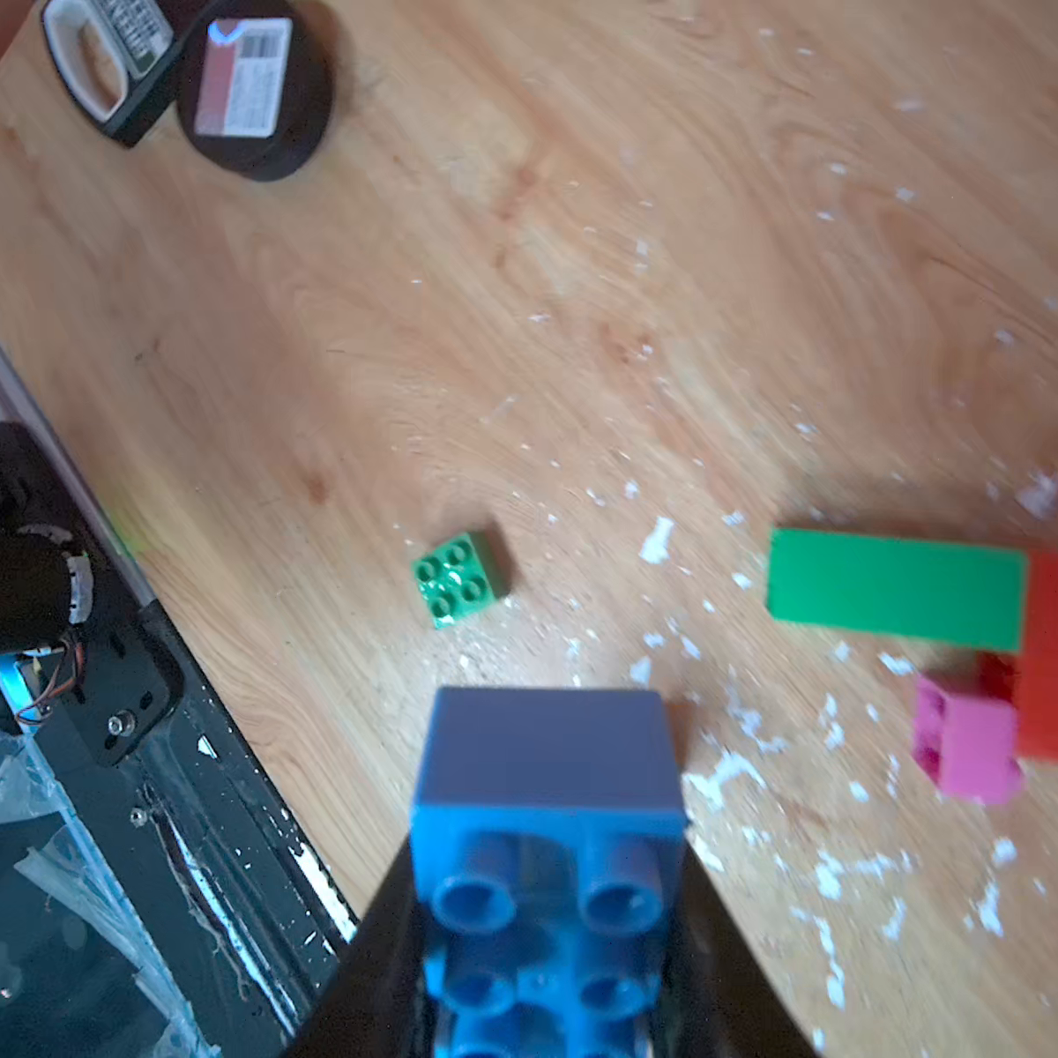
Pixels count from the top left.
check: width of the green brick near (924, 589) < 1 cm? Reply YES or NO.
NO
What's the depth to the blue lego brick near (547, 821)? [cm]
Roughly 6.5 cm
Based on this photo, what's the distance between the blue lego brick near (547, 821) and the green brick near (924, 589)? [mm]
Roughly 189 mm
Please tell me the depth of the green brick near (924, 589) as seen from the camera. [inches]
Roughly 8.0 in
